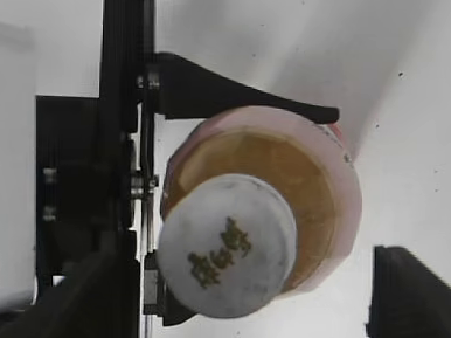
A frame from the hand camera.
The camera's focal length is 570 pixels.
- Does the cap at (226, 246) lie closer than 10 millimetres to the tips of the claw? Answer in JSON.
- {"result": false}
